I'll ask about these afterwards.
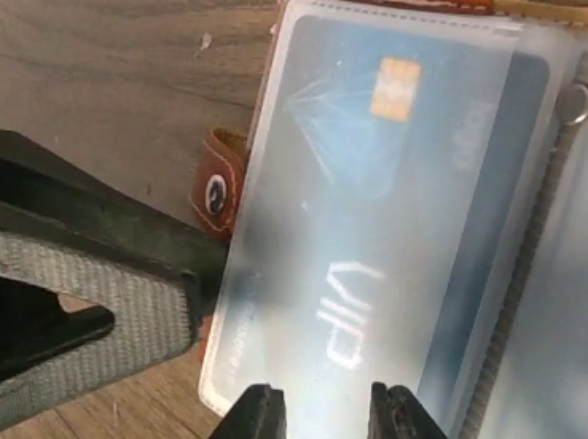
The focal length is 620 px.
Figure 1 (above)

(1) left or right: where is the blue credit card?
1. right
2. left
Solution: 1
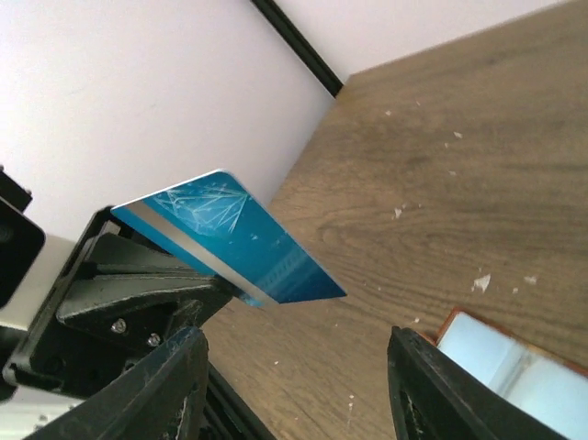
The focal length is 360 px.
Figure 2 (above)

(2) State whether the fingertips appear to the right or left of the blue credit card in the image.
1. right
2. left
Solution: 1
